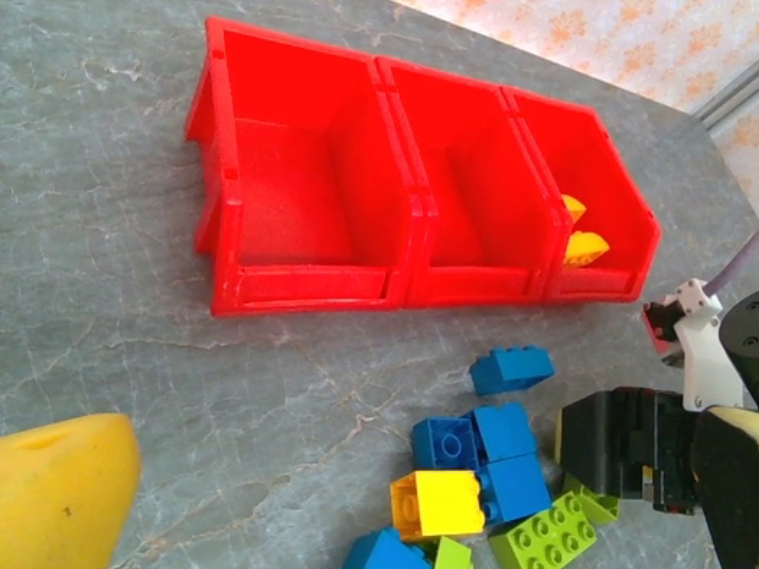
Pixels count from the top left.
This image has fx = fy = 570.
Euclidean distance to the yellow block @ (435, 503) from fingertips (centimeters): 23.5
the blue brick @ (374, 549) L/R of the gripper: left
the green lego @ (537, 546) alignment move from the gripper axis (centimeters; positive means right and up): [7.5, -23.8]
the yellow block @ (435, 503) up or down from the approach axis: down
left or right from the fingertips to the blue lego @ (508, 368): right
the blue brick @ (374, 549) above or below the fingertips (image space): below
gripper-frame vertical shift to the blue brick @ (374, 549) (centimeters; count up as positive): -18.6
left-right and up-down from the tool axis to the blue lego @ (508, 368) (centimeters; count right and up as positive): [6.5, -17.5]
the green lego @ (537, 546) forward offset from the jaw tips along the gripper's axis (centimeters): 14.8
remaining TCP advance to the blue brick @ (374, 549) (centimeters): 10.9
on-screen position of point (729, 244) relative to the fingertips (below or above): above
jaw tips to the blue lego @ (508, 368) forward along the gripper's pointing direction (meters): 0.231
